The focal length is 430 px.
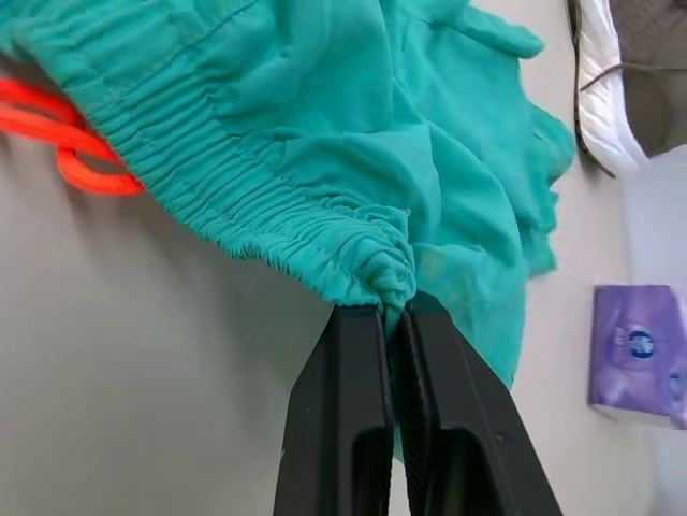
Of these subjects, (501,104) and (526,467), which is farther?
(501,104)

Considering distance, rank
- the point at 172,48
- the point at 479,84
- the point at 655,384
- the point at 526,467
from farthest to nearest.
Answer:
the point at 655,384 > the point at 479,84 > the point at 172,48 > the point at 526,467

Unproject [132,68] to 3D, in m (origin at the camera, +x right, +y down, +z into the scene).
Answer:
(-0.038, -0.035, 0.077)

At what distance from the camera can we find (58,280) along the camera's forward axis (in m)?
0.099

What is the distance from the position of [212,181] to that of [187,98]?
0.057 feet

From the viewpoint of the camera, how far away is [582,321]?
1.288ft

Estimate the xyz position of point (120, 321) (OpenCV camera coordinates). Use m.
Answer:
(-0.056, 0.016, 0.108)

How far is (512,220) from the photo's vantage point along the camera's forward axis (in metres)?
0.169

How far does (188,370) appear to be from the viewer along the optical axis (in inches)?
4.72

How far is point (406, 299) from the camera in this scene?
82 millimetres

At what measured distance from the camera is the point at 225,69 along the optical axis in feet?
0.293

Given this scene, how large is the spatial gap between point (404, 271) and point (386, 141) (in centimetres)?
4.2

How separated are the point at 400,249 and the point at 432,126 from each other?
0.086m

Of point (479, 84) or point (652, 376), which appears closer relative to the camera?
point (479, 84)

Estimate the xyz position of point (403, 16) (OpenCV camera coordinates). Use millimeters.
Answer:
(29, -107, 186)

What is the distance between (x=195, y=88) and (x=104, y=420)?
8.3cm

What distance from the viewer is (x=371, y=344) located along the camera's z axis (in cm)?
7.0

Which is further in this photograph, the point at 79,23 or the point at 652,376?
the point at 652,376

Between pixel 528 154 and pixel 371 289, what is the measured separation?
0.230 metres

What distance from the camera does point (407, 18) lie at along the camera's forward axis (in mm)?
188

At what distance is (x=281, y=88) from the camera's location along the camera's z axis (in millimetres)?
100

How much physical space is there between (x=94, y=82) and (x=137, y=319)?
0.061 meters

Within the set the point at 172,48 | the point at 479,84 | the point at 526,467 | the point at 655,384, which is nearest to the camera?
the point at 526,467
